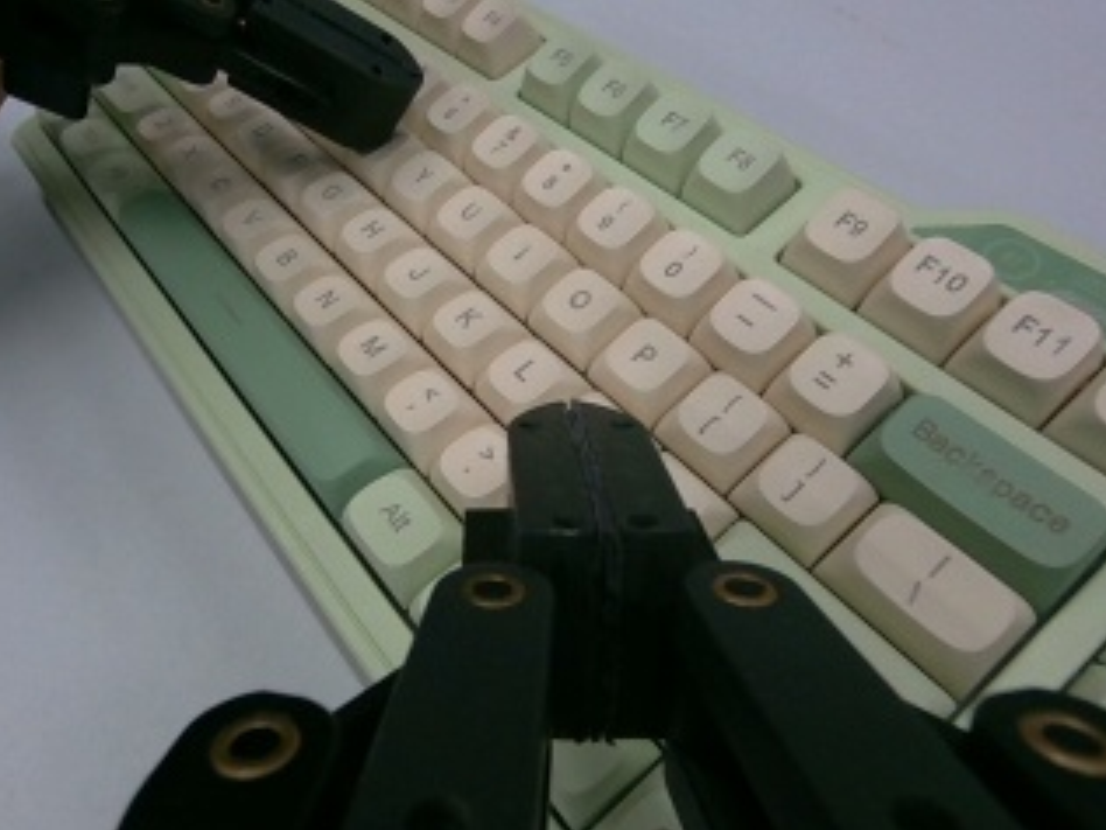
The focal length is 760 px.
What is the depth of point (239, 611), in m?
0.162
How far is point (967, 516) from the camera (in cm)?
11.9
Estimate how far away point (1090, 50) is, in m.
0.202
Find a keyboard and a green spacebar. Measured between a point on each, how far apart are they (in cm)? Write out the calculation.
Keyboard: pixel (932, 397), depth ≈ 12.9 cm
Green spacebar: pixel (337, 446), depth ≈ 15.2 cm
Difference across the image ≈ 10.7 cm
Depth difference = 15.2 - 12.9 = 2.3 cm
Straight-line distance = sqrt(difference across the image^2 + depth difference^2) = sqrt(10.7^2 + 2.3^2) = 10.9 cm
